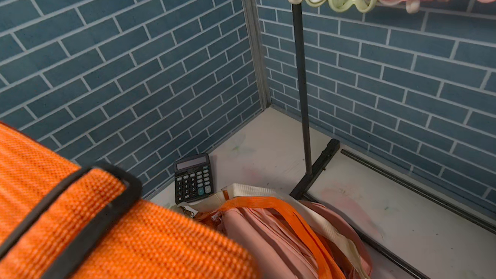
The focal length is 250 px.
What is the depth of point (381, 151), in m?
0.741
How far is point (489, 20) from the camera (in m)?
0.420
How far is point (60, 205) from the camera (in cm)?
7.7
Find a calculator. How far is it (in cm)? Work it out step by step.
Location: (192, 178)
Edges: (174, 181), (212, 176)
Span in the image = sqrt((212 - 174)^2 + (181 - 176)^2) = 38 px
Real span ≈ 12.1 cm
Distance = focal length * real span / span in the image = 250 * 12.1 / 38 = 79.6 cm
